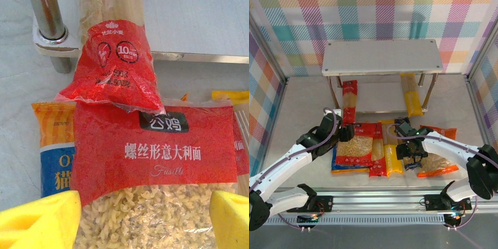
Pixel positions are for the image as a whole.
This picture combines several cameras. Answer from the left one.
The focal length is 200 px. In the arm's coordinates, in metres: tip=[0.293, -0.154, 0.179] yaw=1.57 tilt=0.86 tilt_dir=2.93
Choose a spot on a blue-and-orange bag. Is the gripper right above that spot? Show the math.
Blue-and-orange bag: at (56, 155)
Where the gripper would land: (121, 203)
Offset right in the image ≈ -0.062 m
Offset up in the image ≈ 0.044 m
Image right, in the arm's axes = (cos(yaw), sin(yaw)) = (cos(1.57), sin(1.57)) = (0.001, 1.000)
Image up, in the arm's axes = (-sin(yaw), cos(yaw)) = (-1.000, 0.001)
Move = offset right * image right + offset up * image up = -0.062 * (0.001, 1.000) + 0.044 * (-1.000, 0.001) = (-0.044, -0.062) m
New position = tip + move = (0.293, -0.154) + (-0.044, -0.062) = (0.249, -0.216) m
Length of the move = sqrt((-0.044)^2 + (-0.062)^2) = 0.076 m
Lined up (within 0.02 m)? 0.076 >= 0.02, so no
